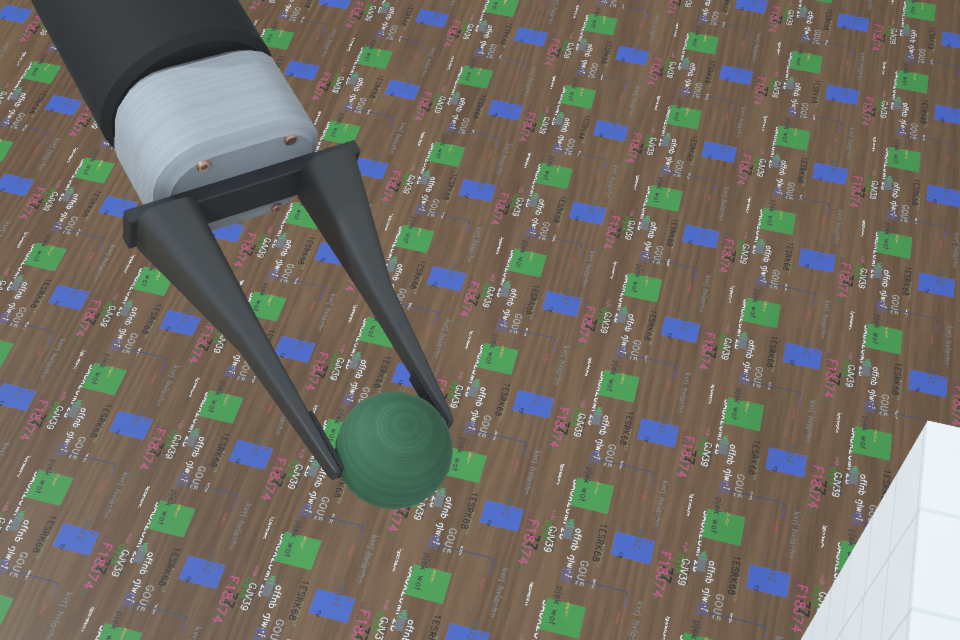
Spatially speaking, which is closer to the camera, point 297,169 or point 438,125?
point 297,169

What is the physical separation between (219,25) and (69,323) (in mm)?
1291

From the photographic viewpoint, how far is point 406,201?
1790 mm

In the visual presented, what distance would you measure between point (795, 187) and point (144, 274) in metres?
0.91

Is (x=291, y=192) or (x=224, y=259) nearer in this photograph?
(x=224, y=259)

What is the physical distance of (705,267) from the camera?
67.90 inches

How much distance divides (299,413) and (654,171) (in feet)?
4.74

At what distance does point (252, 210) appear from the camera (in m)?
0.49

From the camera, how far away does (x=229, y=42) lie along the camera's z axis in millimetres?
473

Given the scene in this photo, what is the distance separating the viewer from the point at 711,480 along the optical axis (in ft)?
5.07

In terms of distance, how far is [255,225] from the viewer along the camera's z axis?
1767 mm

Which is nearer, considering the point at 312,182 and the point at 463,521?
the point at 312,182

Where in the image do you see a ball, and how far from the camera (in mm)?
(394, 450), 416 mm

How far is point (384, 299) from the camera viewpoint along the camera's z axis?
18.07 inches

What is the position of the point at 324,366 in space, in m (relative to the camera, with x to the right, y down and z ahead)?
(-0.199, 0.059, 1.639)

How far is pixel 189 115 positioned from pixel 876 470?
50.06 inches

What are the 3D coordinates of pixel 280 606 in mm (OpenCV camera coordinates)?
(-227, 326, 1459)

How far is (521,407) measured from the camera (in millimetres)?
1604
